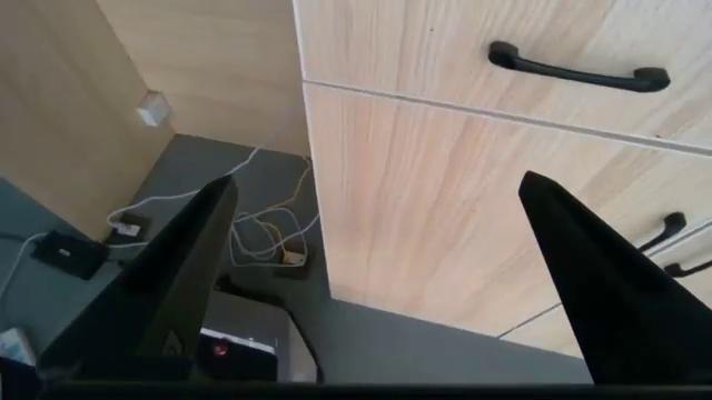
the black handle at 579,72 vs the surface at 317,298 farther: The surface at 317,298.
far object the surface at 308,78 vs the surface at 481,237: The surface at 481,237.
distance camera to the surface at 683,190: 39 cm.
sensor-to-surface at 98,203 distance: 113 cm.
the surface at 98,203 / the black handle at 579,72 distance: 130 cm.
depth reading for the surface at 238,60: 103 cm.
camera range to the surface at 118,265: 115 cm.
